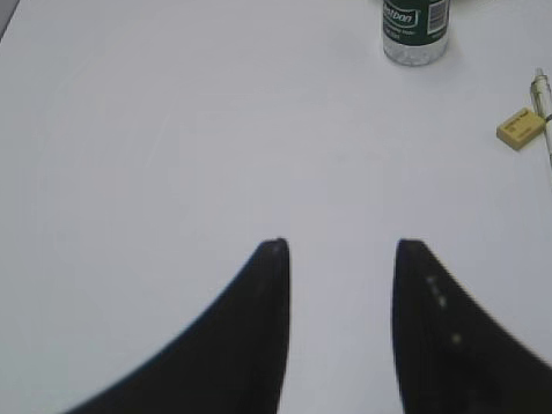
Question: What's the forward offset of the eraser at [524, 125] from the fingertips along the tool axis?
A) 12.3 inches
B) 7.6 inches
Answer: A)

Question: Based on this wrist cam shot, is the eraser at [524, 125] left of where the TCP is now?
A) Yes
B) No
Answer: B)

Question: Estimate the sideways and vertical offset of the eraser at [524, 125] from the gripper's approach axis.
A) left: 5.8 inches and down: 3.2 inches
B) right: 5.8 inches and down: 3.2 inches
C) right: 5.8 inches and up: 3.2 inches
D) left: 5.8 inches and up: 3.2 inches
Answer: B)

